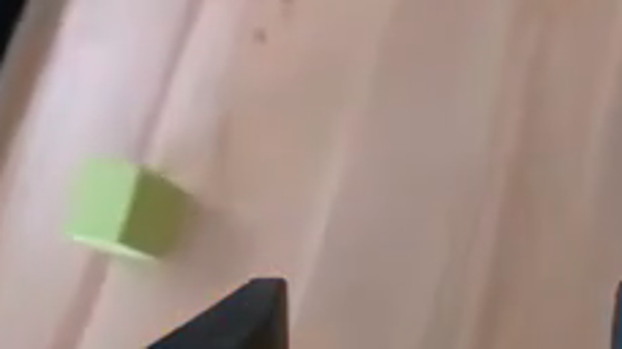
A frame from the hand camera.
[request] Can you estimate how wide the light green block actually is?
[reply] The light green block is roughly 5 cm across.
